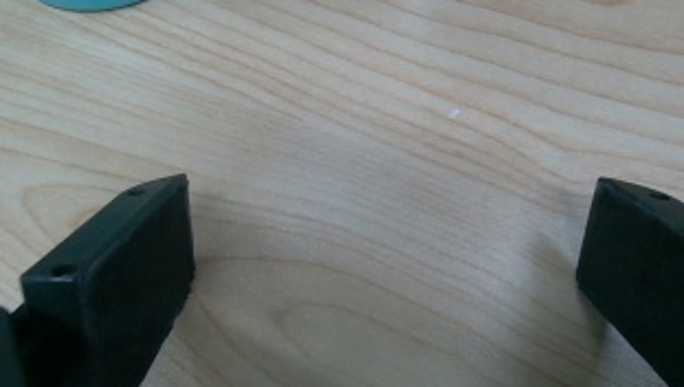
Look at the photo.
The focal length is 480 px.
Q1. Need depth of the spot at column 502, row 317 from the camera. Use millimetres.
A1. 97 mm

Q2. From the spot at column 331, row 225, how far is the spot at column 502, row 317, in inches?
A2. 1.6 in

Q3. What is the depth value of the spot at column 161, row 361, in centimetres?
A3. 9.3 cm

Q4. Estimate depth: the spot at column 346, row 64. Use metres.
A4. 0.126 m

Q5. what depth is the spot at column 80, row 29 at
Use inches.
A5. 5.2 in

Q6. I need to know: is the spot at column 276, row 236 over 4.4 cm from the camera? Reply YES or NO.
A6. YES

